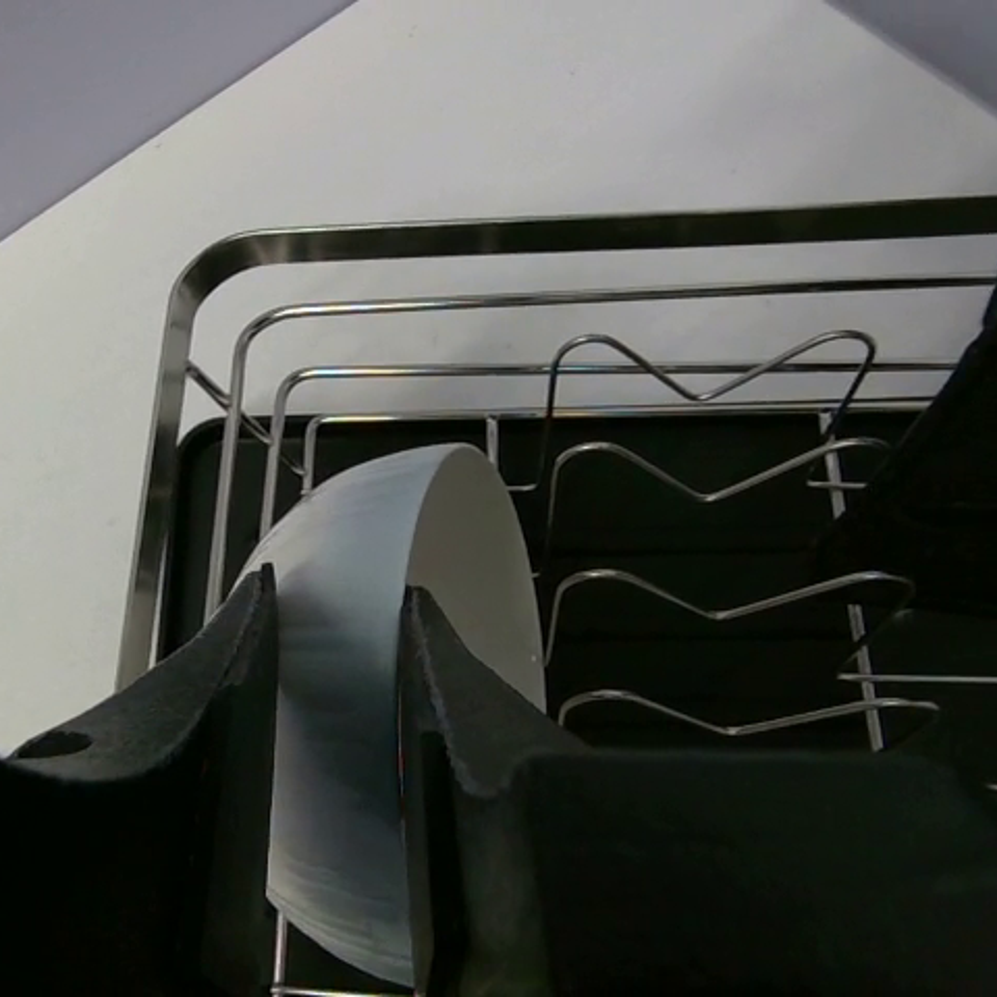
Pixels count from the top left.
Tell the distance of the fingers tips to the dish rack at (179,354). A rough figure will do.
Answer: 10 centimeters
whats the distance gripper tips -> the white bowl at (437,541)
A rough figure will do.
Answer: 2 centimeters
